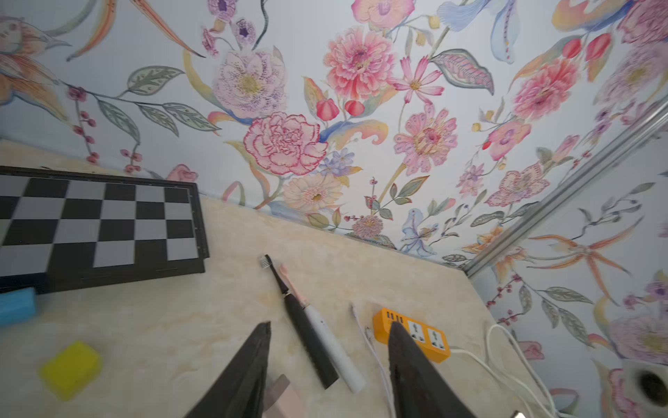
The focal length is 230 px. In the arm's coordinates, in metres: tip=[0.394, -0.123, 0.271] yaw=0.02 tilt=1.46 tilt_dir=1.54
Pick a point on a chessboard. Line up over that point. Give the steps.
Chessboard: at (91, 230)
Where the gripper would land: below the picture
Offset right in the picture ≈ -0.222 m
Offset up in the picture ≈ 0.175 m
Picture right, in the arm's axes = (cos(yaw), sin(yaw)) = (cos(0.02), sin(0.02)) = (1.000, 0.020)
Picture up, in the arm's axes = (-sin(yaw), cos(yaw)) = (-0.020, 1.000)
Move = offset right × picture right + offset up × picture up = -0.222 × (1.000, 0.020) + 0.175 × (-0.020, 1.000) = (-0.226, 0.171) m
Goal = tip + move = (0.394, -0.123) + (-0.226, 0.171) = (0.168, 0.048) m
Length of the move = √((-0.226)² + 0.171²) = 0.283 m
Lined up before the move (within 0.02 m)? 0.283 ≥ 0.02, so no
